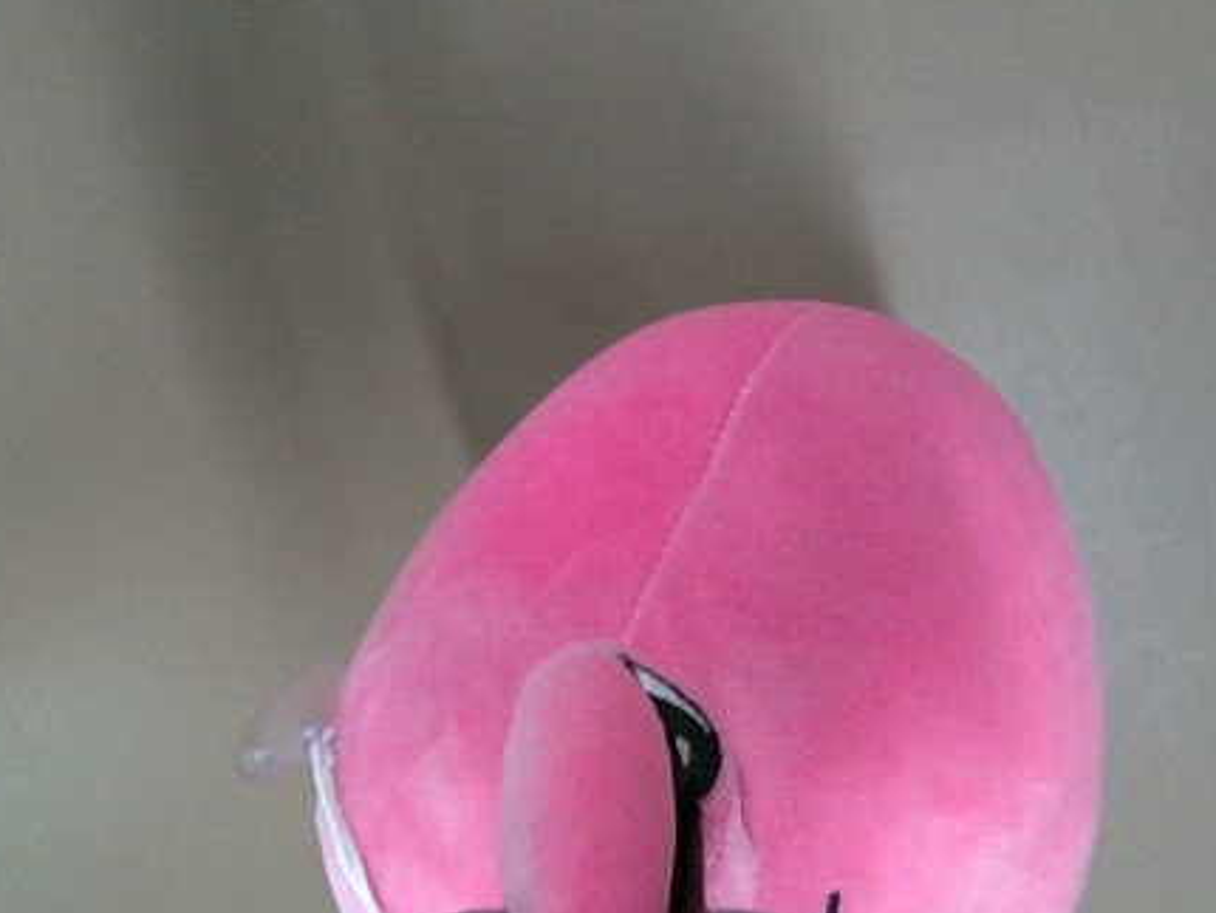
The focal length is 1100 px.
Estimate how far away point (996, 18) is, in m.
0.41
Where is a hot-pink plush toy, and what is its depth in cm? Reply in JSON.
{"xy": [776, 504], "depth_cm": 19.7}
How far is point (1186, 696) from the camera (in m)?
0.43
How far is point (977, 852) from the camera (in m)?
0.18
